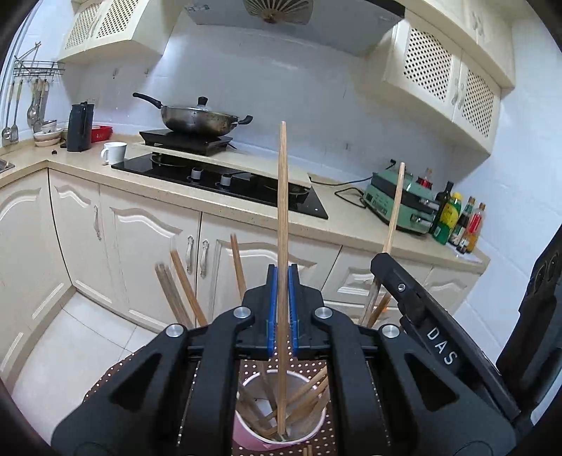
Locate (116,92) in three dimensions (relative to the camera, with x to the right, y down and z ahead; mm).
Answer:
(-1018, -769, 868)

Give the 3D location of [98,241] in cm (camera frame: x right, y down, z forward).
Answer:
(-71.0, 9.3, 60.8)

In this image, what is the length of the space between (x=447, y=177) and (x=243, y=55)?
137.7cm

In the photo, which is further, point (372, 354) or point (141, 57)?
point (141, 57)

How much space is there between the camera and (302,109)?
973mm

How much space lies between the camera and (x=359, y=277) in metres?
0.653

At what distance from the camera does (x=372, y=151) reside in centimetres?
104.2

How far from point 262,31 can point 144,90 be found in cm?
72.0

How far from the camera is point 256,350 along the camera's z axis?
0.063 m

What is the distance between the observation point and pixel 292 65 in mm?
879

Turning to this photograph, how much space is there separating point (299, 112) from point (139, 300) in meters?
1.137

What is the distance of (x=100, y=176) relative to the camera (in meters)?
0.507

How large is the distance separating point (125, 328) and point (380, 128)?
1.679 meters

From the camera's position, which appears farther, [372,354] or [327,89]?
[327,89]

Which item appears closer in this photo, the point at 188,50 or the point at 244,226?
the point at 244,226

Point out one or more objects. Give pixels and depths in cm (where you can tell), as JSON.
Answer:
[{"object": "wok", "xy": [200, 119], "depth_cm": 65.0}, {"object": "brown dotted mat", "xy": [113, 373]}, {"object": "kitchen counter", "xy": [351, 218], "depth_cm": 73.4}, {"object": "upright wooden chopstick", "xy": [282, 210]}, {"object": "white mug", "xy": [114, 153], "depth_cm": 57.2}, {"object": "black hob", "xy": [218, 179], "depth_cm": 65.3}]

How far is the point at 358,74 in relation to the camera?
88.6cm

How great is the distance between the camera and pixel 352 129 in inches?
39.56
